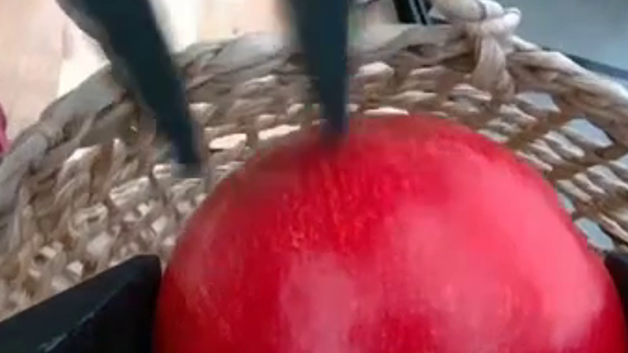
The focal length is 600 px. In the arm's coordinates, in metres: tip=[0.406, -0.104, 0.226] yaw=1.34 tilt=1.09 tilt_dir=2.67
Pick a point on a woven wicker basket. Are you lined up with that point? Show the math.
Woven wicker basket: at (4, 225)
Going straight down, the gripper lands at: (380, 276)
Gap right in the image ≈ -0.070 m
Gap up in the image ≈ 0.022 m
Image right, in the arm's axes = (cos(yaw), sin(yaw)) = (cos(1.34), sin(1.34)) = (0.229, 0.973)
Image up, in the arm's axes = (-sin(yaw), cos(yaw)) = (-0.973, 0.229)
Move = gap right * image right + gap up * image up = -0.070 * (0.229, 0.973) + 0.022 * (-0.973, 0.229) = (-0.037, -0.063) m
Goal = tip + move = (0.406, -0.104) + (-0.037, -0.063) = (0.369, -0.167) m
Distance to move = sqrt((-0.037)^2 + (-0.063)^2) = 0.073 m
Lined up (within 0.02 m)? 0.073 >= 0.02, so no
